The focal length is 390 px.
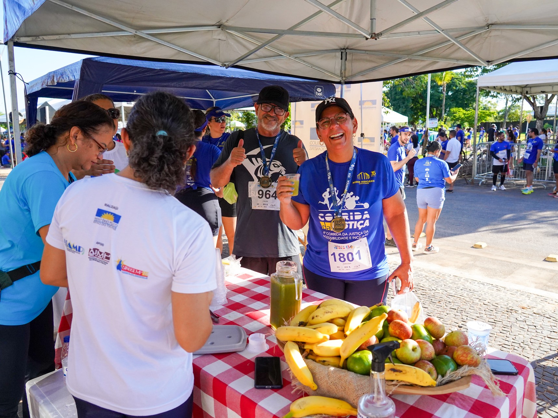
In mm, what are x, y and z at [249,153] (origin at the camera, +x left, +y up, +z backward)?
(230, 439, -3093)

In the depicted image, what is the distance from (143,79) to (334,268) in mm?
3153

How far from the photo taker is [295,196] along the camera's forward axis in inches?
98.4

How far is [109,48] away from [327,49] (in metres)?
2.20

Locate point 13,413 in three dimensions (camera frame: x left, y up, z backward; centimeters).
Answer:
(121, -93, -178)

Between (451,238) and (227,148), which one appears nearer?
(227,148)

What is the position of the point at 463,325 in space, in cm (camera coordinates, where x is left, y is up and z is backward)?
(-173, -110, -365)

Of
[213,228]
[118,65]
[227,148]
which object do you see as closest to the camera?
[227,148]

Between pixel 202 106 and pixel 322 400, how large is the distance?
9.36 m

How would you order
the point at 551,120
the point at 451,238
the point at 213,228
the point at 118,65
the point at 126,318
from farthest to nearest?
the point at 551,120, the point at 451,238, the point at 213,228, the point at 118,65, the point at 126,318

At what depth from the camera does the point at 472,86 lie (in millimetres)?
41247

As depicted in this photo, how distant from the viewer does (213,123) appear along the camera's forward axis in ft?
19.3

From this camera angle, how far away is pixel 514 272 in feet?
17.1

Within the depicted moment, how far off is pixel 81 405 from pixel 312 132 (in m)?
7.96

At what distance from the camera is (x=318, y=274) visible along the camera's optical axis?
7.82 ft

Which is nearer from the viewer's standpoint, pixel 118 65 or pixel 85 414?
pixel 85 414

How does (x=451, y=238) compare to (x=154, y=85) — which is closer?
(x=154, y=85)

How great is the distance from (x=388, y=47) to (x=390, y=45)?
7 centimetres

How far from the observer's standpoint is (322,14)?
3.38 m

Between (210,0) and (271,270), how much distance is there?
7.10 feet

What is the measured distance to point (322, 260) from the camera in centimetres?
236

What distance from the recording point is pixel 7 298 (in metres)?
1.70

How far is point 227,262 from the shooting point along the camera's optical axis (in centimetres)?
255
